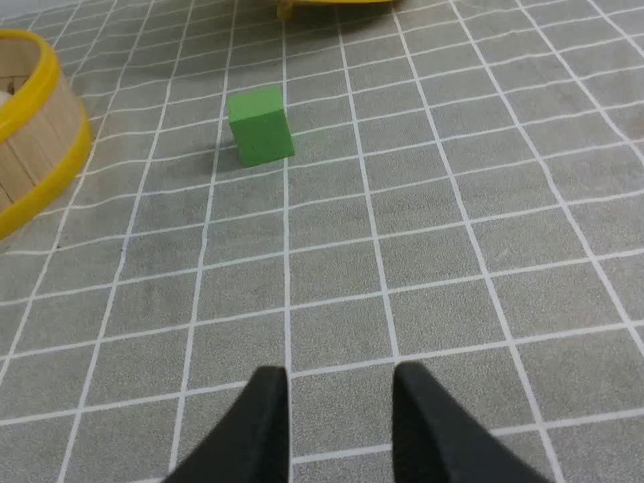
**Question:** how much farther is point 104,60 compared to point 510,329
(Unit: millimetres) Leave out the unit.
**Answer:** 313

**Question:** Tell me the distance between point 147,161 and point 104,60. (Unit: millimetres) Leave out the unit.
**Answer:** 207

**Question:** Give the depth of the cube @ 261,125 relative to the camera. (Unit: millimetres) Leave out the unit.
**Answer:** 383

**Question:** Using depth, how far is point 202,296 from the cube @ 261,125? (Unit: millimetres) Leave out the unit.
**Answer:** 124

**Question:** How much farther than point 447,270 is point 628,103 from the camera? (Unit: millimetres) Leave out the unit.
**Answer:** 74

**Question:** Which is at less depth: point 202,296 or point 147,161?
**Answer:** point 202,296

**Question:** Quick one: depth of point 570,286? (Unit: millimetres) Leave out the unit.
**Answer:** 278

